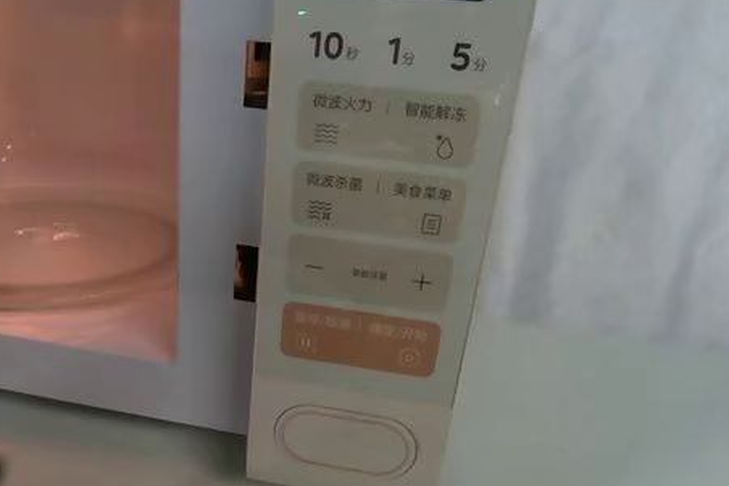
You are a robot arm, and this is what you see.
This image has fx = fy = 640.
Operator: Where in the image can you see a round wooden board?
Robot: can't see any round wooden board
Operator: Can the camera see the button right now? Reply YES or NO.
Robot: YES
